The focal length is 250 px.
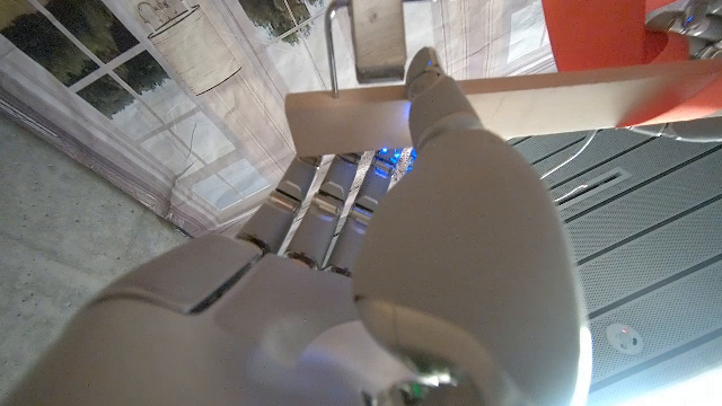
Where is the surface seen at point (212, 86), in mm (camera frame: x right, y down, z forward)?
(-322, -245, 528)

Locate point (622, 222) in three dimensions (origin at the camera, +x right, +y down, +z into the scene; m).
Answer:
(1.320, 0.051, 1.289)

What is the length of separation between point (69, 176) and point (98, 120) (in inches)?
6.70

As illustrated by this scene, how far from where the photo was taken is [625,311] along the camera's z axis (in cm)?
110.8

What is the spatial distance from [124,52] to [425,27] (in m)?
0.591

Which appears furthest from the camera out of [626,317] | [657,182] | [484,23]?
[657,182]

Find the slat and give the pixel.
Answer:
(509, 100)

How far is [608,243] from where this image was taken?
1256 millimetres

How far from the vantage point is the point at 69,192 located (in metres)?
0.562

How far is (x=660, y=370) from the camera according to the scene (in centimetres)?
99.3

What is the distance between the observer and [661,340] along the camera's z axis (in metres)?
1.035

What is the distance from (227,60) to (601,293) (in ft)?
5.378

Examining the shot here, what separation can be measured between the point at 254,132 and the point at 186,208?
1.010 feet

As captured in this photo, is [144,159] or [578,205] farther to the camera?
[578,205]

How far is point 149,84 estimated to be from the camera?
499 mm

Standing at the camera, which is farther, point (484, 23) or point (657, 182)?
point (657, 182)

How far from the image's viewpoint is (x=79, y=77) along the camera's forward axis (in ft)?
1.527

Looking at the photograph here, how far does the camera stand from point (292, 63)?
21.16 inches
